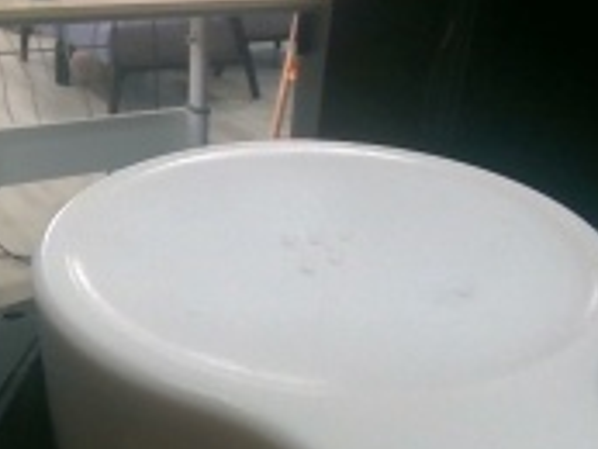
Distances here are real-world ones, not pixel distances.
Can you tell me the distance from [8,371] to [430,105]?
1508 mm

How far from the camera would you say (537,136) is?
1390 millimetres

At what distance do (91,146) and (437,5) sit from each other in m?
0.946

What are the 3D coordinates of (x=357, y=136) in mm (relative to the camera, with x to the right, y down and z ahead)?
(117, -177, 1581)

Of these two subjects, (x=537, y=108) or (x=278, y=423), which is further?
(x=537, y=108)

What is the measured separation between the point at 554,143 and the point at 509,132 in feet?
0.304

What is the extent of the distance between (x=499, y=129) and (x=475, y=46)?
0.163 meters

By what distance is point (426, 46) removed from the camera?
1.515 m

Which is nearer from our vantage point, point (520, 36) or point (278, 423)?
point (278, 423)

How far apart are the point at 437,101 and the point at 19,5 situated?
32.37 inches

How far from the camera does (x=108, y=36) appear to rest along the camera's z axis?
9.734 feet

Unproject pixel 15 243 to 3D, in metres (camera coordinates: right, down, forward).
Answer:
(-0.826, 0.055, 2.135)

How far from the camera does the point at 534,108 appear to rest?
1.392 metres

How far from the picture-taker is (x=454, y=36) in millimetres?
1486

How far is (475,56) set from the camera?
4.823 ft

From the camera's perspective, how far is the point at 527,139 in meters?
1.406

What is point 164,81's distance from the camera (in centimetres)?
310.4

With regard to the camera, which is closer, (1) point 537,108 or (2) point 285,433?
(2) point 285,433

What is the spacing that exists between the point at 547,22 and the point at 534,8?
3.7 cm

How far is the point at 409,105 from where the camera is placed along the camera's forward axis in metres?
1.555

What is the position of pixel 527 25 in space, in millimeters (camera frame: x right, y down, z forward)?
(395, -343, 1385)
